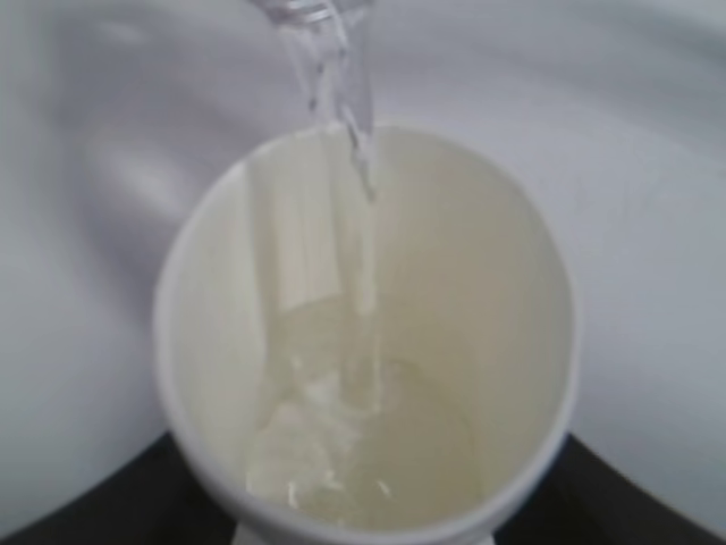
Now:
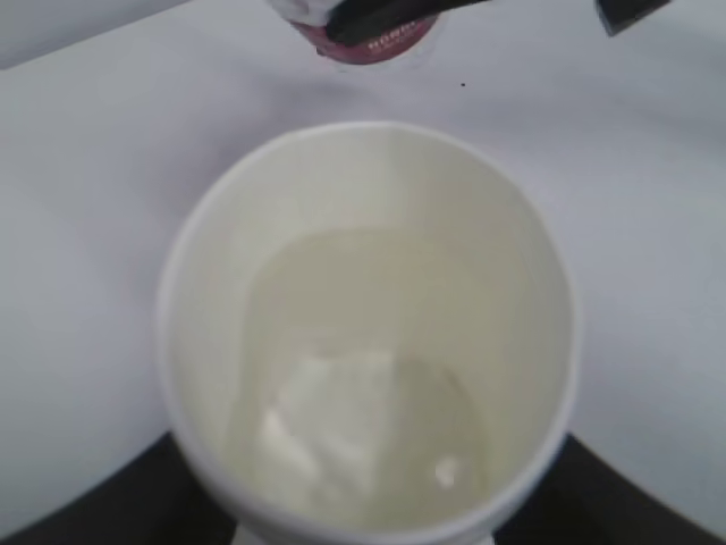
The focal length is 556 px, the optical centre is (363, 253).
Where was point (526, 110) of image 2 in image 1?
[400, 64]
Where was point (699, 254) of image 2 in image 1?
[558, 197]
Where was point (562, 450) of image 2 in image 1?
on the gripper
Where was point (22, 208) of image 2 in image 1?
out of view
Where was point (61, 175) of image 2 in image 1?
out of view
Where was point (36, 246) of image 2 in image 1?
out of view
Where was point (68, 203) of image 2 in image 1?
out of view
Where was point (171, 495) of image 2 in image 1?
on the gripper
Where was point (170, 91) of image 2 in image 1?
[12, 51]
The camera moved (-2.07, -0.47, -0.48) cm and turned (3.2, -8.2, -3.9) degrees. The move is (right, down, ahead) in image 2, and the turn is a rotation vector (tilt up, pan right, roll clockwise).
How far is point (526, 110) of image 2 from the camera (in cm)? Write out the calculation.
Same point in image 1: (400, 64)
Lens distortion: small
With the camera's turn undone = (400, 64) rotated by (-3.2, 8.2, 3.9) degrees = (492, 100)
Disparity in x = 492 - 526 = -34 px
Pixels from centre = 492 - 363 = 129 px
Depth = (focal length × move right - pixels from centre × move ahead) / disparity = (556 × (-2.07) - 129 × (-0.48)) / (-34) = (-1150.92 - (-61.92)) / (-34) = -1089 / (-34) = 32.0 cm
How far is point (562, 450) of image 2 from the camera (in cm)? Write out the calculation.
Same point in image 1: it moves with the camera, so can't triangulate
Depth ≈ 9.1 cm
